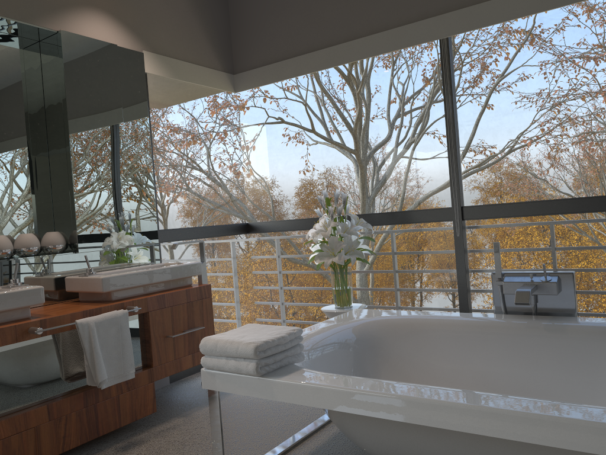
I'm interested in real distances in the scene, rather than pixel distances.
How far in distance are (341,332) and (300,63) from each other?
87.5 inches

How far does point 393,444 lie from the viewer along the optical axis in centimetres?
199

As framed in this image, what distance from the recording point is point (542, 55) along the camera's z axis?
4.93m

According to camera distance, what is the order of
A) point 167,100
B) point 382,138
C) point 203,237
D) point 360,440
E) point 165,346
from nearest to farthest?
point 360,440
point 165,346
point 203,237
point 382,138
point 167,100

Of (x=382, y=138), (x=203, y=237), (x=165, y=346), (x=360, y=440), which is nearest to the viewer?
(x=360, y=440)

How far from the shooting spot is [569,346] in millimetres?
2393

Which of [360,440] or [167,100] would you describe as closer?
[360,440]

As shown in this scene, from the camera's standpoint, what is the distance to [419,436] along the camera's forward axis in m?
1.90

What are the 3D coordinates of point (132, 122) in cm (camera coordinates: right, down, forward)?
(-114, -67, 353)

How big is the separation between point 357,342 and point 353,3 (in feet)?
7.97

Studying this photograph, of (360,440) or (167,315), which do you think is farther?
(167,315)

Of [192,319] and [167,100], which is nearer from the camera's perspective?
[192,319]

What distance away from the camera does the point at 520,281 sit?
2.69 m

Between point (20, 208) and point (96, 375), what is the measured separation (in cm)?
119

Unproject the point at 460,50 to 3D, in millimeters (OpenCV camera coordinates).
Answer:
(1645, -1794, 5493)

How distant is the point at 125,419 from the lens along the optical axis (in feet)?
9.21

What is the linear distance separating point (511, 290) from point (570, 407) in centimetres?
130

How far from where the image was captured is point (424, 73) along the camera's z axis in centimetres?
1688

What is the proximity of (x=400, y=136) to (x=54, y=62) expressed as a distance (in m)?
3.62

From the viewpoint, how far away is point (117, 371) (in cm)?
268

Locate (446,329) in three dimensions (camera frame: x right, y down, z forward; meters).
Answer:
(0.75, 0.56, 2.73)

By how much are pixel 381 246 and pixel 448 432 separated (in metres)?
15.1

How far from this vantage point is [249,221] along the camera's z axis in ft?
56.9
